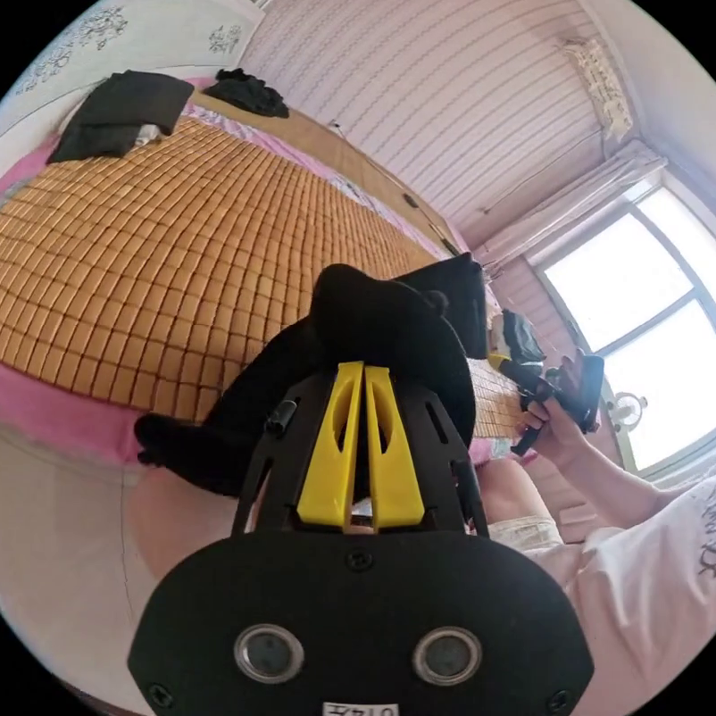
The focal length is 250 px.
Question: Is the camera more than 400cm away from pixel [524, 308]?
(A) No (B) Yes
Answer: A

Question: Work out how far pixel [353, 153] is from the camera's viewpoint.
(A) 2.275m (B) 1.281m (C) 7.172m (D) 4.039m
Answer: B

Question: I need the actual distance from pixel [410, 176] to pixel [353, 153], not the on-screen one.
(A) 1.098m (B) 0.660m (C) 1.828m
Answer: B

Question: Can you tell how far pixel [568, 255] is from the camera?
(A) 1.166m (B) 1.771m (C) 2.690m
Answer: B

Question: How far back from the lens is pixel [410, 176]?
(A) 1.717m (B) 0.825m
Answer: A

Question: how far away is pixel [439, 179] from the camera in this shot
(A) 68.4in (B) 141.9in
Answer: A

